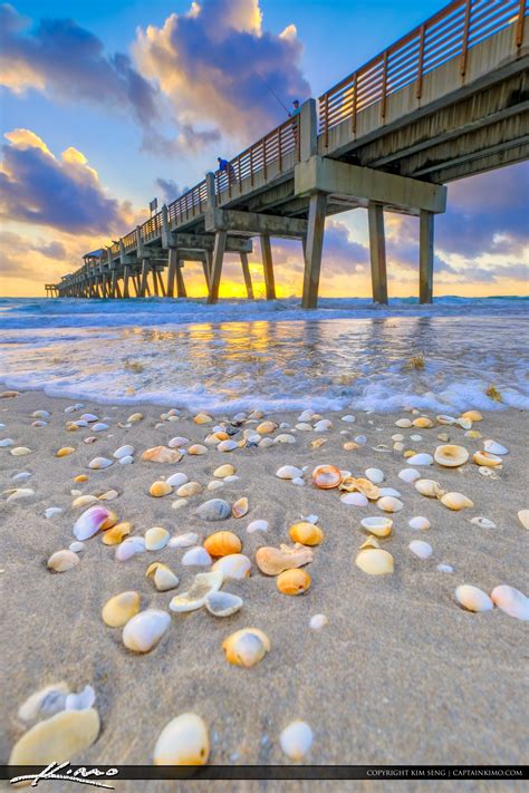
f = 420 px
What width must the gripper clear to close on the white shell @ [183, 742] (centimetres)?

3.0 centimetres.

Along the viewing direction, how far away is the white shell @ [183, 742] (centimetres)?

24.7 centimetres.

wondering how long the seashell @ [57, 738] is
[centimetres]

5.9 centimetres.

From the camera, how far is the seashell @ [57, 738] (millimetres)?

252 millimetres.

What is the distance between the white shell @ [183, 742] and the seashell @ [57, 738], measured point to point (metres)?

0.078 metres.

